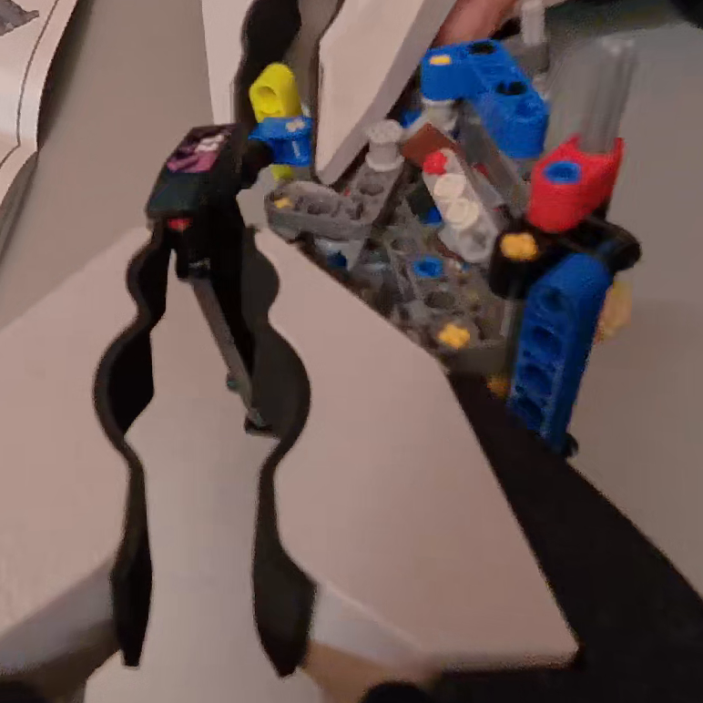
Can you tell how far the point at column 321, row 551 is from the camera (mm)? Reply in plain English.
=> 75 mm from the camera.
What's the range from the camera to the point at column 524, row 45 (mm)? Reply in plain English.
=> I'd estimate 171 mm.
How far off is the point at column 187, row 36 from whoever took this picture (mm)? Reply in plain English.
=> Around 285 mm.
